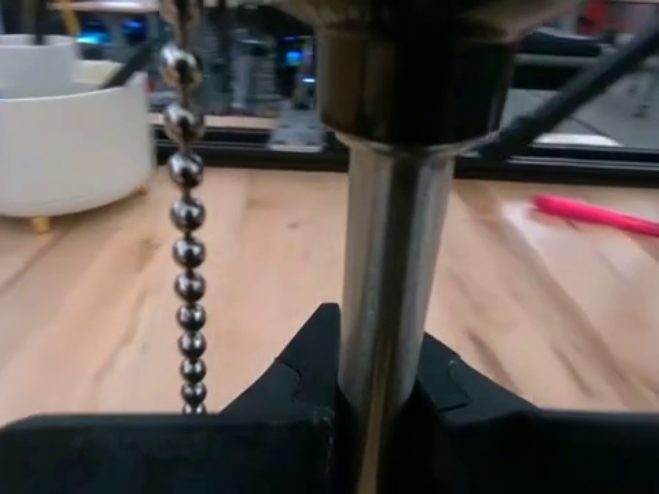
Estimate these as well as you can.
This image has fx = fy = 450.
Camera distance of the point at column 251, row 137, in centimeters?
I'd estimate 47.3 centimeters.
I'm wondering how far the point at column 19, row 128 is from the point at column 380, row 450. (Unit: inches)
~11.7 inches
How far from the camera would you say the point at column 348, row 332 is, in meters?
0.063 meters or so.
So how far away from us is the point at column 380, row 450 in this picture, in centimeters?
Around 6.7 centimeters.
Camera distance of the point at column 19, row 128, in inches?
Close to 10.4 inches.
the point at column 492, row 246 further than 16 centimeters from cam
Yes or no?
yes
